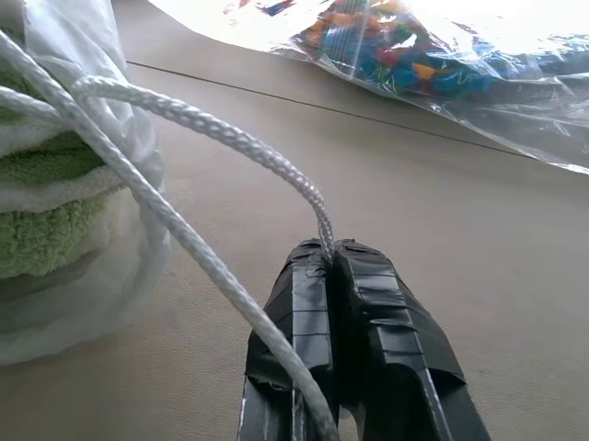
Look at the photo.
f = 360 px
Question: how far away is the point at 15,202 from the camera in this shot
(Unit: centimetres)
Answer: 9.0 centimetres.

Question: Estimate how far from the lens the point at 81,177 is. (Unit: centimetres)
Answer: 9.3 centimetres.

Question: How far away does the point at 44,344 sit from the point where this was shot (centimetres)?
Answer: 11.1 centimetres.

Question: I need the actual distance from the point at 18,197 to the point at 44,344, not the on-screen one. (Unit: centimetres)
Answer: 5.0 centimetres.

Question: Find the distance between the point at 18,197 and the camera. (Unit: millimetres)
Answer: 90 millimetres.

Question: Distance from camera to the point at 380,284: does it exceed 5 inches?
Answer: No.

